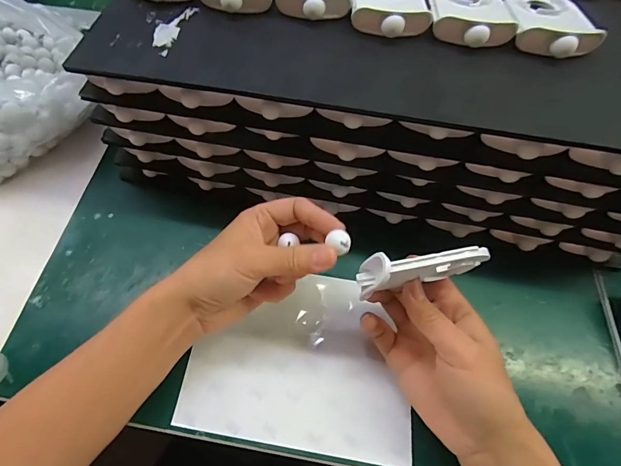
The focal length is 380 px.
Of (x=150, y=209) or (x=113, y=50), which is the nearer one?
(x=113, y=50)

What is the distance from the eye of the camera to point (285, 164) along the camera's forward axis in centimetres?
31.9

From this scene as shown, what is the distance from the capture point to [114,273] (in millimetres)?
322

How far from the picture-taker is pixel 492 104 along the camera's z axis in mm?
267

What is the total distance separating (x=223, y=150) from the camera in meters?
0.323

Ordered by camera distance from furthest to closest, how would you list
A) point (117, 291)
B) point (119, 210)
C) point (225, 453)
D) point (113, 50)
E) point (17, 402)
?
point (225, 453) → point (119, 210) → point (117, 291) → point (113, 50) → point (17, 402)

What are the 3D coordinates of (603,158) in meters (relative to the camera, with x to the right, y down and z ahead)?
(0.198, -0.051, 0.278)

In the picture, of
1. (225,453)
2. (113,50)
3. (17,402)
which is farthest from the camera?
(225,453)

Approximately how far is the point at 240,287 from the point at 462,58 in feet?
0.765

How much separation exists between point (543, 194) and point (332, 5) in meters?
0.220

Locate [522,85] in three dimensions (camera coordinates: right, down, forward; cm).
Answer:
(14.8, -10.4, 28.2)

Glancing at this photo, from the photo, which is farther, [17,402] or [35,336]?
[35,336]

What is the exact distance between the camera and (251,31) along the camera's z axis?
284 mm

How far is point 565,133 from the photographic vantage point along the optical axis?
0.261 metres

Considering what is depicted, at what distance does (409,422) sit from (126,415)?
20.3 centimetres

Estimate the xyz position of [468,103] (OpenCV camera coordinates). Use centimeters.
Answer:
(10.4, -8.7, 26.5)

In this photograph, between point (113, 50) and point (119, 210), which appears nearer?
point (113, 50)

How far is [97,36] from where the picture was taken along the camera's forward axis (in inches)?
10.75

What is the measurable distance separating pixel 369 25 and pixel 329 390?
28.0cm

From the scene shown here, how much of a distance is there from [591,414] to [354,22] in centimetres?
34.7

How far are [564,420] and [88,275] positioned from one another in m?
0.398

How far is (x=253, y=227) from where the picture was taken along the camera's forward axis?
27.0cm

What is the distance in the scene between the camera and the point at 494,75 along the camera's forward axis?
0.943ft
